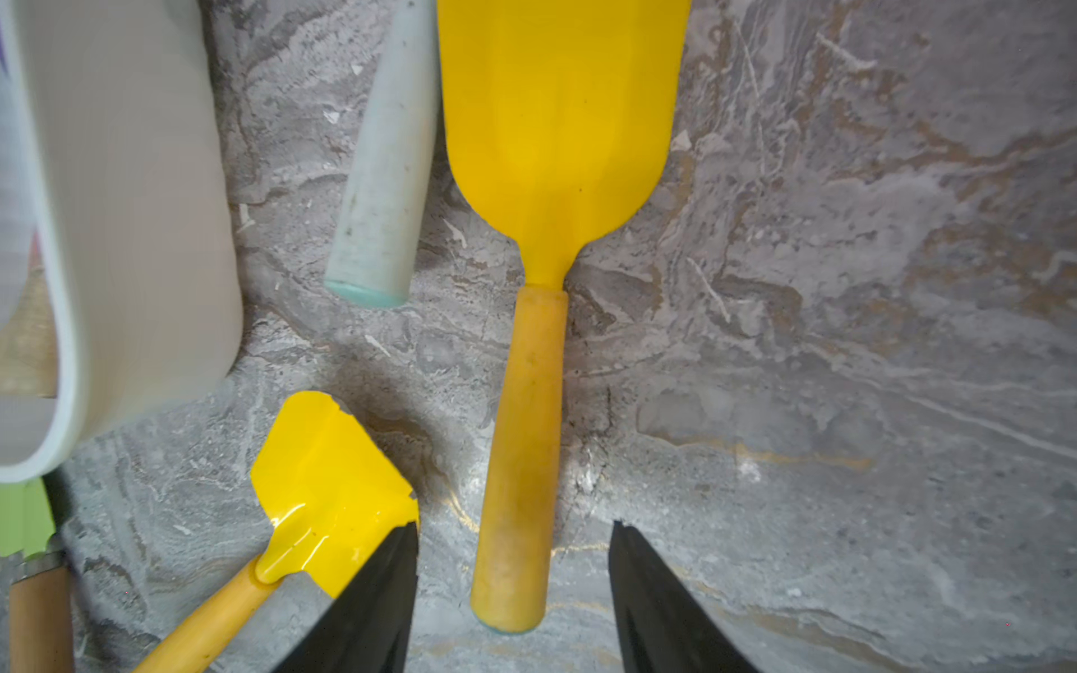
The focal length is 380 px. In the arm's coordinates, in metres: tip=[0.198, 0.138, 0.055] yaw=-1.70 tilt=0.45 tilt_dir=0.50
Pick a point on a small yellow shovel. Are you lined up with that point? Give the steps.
Small yellow shovel: pixel (334, 494)
Going straight down, the gripper lands at: (542, 493)
Gap right in the image ≈ -0.095 m
Gap up in the image ≈ -0.022 m
Image right, in the arm's axes = (cos(yaw), sin(yaw)) = (cos(-1.70), sin(-1.70)) = (-0.129, -0.992)
Image up, in the arm's axes = (-sin(yaw), cos(yaw)) = (0.992, -0.129)
Move = gap right * image right + gap up * image up = -0.095 * (-0.129, -0.992) + (-0.022) * (0.992, -0.129) = (-0.010, 0.097) m
New position = tip + move = (0.198, 0.138) + (-0.010, 0.097) = (0.188, 0.235) m
Distance to move = sqrt((-0.010)^2 + 0.097^2) = 0.098 m
Lined up (within 0.02 m)? 0.098 >= 0.02, so no
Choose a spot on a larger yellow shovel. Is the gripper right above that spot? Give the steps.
Larger yellow shovel: pixel (558, 73)
Going straight down, the gripper lands at: (542, 493)
Gap right in the image ≈ 0.001 m
Gap up in the image ≈ 0.123 m
Image right, in the arm's axes = (cos(yaw), sin(yaw)) = (cos(-1.70), sin(-1.70)) = (-0.129, -0.992)
Image up, in the arm's axes = (-sin(yaw), cos(yaw)) = (0.992, -0.129)
Move = gap right * image right + gap up * image up = 0.001 * (-0.129, -0.992) + 0.123 * (0.992, -0.129) = (0.122, -0.017) m
New position = tip + move = (0.198, 0.138) + (0.122, -0.017) = (0.320, 0.121) m
Distance to move = sqrt(0.122^2 + (-0.017)^2) = 0.123 m
Lined up (within 0.02 m)? 0.123 >= 0.02, so no
